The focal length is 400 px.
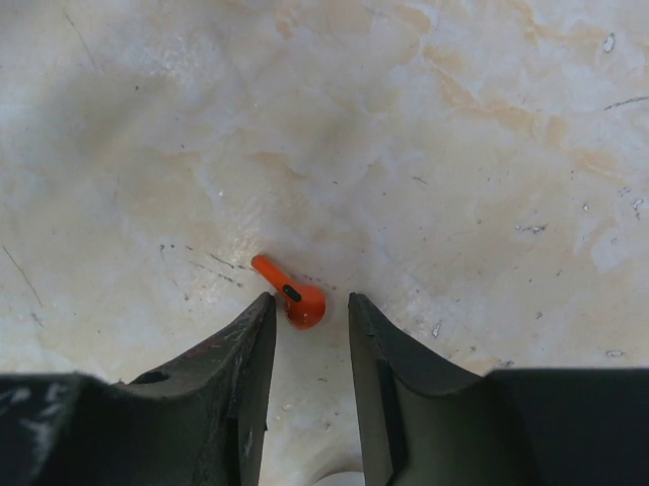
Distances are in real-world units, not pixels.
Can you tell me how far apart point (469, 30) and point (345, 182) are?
0.07 metres

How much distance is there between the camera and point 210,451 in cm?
6.0

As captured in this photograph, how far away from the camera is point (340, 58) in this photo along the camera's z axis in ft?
0.46

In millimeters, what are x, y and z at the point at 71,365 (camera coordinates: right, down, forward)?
(-101, 47, 157)

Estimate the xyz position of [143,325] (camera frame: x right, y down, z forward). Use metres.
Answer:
(-0.070, 0.031, 0.154)

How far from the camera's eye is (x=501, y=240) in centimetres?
14.8

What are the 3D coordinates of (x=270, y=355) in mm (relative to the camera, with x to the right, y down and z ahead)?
(-17, 34, 124)

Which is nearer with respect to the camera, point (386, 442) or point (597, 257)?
point (386, 442)

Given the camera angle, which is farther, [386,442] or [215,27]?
[215,27]

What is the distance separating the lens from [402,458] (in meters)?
0.06

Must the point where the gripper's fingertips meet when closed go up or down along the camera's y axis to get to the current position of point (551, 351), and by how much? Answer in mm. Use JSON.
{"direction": "down", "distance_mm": 21}

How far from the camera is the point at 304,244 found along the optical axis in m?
0.15

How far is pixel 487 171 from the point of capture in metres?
0.14

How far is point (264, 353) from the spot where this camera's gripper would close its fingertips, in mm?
42

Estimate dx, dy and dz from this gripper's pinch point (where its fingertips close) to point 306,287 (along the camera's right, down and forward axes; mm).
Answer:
(-3, -5, 0)

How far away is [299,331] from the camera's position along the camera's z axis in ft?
0.50

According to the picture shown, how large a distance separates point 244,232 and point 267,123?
41 millimetres

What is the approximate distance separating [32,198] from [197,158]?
0.211 ft

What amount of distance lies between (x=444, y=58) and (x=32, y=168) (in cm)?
15.5

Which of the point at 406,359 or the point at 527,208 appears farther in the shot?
the point at 527,208

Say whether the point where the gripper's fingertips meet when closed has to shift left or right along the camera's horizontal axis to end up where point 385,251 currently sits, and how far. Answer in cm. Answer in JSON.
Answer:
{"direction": "right", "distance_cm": 2.7}

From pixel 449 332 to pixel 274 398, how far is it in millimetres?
74

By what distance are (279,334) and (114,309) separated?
0.07m

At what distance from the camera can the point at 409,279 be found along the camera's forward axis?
150 millimetres

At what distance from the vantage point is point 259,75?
140 millimetres
